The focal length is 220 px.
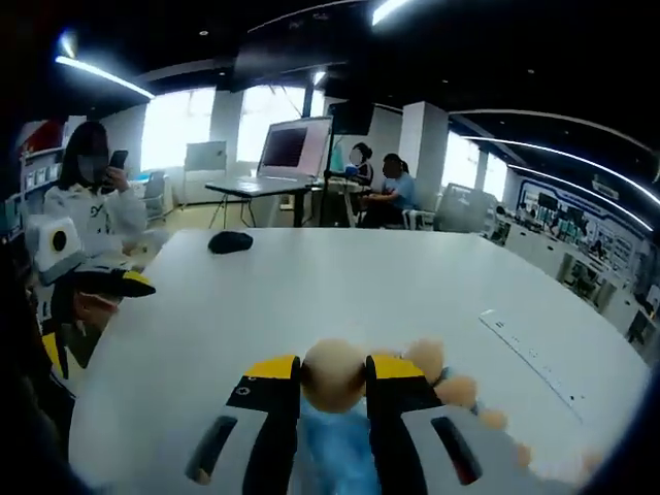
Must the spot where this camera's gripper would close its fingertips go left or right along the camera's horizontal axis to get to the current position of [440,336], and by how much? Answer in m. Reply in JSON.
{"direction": "right", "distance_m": 0.134}

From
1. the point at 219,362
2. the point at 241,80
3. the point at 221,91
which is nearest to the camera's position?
the point at 219,362

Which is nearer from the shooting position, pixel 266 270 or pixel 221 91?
pixel 266 270

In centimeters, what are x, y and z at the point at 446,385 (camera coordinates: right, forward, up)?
(8.8, 13.1, -10.2)

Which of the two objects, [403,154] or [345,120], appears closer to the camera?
[345,120]

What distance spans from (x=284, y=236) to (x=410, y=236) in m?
0.39

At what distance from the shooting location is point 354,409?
12.4 centimetres

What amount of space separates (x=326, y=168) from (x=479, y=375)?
184.5cm

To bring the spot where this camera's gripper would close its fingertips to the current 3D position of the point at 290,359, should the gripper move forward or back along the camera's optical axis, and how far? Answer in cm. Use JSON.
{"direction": "back", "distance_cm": 2.0}

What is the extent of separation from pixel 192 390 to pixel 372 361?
172 millimetres

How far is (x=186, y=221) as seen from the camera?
115.69 inches

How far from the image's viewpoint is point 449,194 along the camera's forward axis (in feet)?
5.58

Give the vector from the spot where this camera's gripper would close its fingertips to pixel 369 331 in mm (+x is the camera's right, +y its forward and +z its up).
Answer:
(34, 131, -41)

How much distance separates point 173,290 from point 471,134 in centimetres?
677.1

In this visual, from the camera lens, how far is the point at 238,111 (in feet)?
11.08

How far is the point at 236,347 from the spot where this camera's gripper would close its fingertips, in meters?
0.15

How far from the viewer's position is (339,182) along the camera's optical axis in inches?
82.16

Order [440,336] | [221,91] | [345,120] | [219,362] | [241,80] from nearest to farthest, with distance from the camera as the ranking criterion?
[219,362], [440,336], [241,80], [345,120], [221,91]

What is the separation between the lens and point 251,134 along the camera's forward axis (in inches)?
145.03

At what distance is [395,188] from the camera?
6.958ft

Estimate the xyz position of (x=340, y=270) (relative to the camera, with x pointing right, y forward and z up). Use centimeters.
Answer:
(1.4, 39.8, -2.9)

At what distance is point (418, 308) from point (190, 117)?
495.2 centimetres

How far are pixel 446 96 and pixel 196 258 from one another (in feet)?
14.37

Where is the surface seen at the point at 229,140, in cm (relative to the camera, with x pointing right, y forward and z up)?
(-209.3, 359.0, 230.2)

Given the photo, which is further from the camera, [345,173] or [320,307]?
[345,173]

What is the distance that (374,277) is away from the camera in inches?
15.25

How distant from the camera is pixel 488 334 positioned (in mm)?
254
